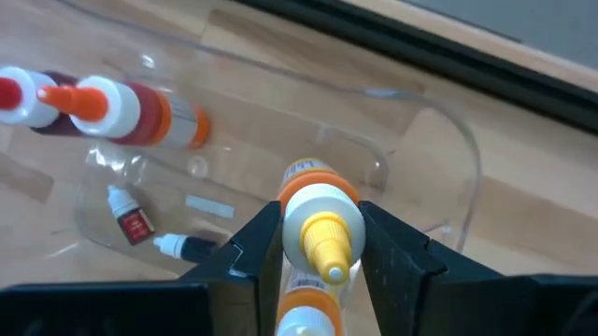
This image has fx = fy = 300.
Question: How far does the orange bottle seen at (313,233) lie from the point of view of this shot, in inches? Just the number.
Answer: 3.5

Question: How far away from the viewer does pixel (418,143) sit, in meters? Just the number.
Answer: 0.222

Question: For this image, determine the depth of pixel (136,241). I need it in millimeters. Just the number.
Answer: 222

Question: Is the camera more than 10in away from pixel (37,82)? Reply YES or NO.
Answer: NO.

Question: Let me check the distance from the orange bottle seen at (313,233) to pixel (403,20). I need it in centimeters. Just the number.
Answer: 18.8

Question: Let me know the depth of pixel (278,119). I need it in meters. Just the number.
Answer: 0.230

